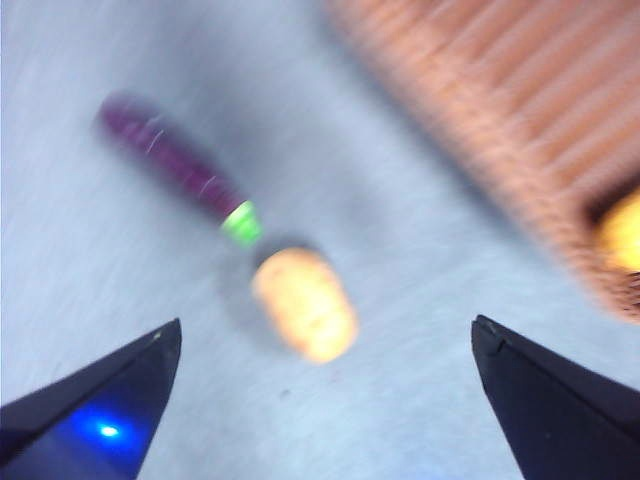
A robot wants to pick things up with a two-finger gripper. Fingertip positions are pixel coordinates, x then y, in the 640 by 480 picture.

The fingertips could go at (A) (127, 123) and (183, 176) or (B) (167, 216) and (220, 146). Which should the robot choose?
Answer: B

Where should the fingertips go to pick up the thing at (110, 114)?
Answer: [[164, 196], [206, 152]]

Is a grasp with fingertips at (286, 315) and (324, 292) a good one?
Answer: No

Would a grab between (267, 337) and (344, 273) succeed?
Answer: Yes

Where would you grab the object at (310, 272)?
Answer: [[264, 330], [345, 278]]

